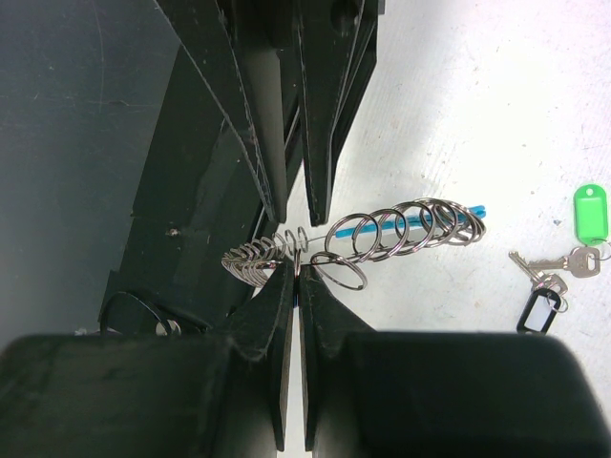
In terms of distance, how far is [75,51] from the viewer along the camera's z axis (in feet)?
1.318

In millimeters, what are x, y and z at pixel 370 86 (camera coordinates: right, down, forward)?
(60, -126, 333)

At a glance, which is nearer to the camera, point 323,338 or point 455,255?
point 323,338

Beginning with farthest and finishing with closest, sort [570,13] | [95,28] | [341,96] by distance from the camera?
[95,28], [570,13], [341,96]

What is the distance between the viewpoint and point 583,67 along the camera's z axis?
0.293 m

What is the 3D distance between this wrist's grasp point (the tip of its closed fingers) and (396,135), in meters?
0.225

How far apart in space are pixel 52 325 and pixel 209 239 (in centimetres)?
23.4

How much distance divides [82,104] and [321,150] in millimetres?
384

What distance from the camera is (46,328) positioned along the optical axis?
44.2cm

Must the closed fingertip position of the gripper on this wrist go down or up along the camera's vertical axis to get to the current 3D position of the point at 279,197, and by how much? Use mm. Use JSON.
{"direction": "up", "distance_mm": 31}

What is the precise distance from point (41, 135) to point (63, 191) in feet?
0.223

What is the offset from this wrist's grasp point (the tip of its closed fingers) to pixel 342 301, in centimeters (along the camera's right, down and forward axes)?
(3.9, 5.0, 20.5)

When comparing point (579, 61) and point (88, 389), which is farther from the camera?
point (579, 61)

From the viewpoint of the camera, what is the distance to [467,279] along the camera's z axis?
32.6 cm

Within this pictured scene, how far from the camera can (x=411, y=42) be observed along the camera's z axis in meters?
0.323

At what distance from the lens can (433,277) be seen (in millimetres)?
333

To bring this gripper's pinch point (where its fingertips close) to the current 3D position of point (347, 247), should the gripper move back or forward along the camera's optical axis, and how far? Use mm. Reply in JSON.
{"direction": "forward", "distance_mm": 198}

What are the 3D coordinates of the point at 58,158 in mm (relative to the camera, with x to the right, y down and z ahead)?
(-275, -77, 418)

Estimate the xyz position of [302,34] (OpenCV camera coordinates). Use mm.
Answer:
(0, -55, 106)

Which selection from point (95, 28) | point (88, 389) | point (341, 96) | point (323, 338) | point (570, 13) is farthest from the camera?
point (95, 28)

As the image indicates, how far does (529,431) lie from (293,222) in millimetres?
335

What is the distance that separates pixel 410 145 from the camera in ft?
1.080

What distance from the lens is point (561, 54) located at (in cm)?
29.6

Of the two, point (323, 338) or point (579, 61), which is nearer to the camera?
point (323, 338)

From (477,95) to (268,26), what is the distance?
237 millimetres

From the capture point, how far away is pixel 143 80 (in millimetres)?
386

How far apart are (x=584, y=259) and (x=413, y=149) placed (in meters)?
0.165
